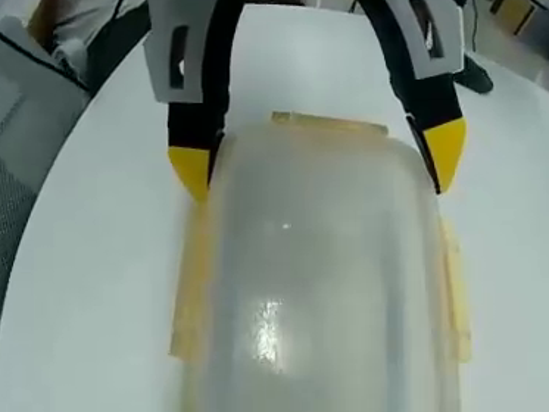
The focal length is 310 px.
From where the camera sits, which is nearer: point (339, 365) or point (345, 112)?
point (339, 365)

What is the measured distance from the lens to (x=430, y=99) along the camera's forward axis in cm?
11.0

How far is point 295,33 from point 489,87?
264 mm

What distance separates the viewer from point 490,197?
0.236m

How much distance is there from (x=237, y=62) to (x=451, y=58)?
0.880ft

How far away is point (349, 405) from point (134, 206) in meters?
0.193

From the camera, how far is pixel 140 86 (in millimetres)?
300

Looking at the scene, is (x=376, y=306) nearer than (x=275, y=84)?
Yes

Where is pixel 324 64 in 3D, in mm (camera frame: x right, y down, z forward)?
(50, -165, 325)

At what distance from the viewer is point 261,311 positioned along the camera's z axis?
140 millimetres

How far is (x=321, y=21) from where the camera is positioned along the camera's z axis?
40.1 cm

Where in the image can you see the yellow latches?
(196, 287)

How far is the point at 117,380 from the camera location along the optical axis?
0.150 m

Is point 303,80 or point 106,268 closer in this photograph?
point 106,268

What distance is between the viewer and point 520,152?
0.282 metres

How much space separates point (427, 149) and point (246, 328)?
0.383ft

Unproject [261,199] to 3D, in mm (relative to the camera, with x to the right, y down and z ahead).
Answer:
(-7, -4, 164)

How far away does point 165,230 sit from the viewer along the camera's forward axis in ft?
0.672
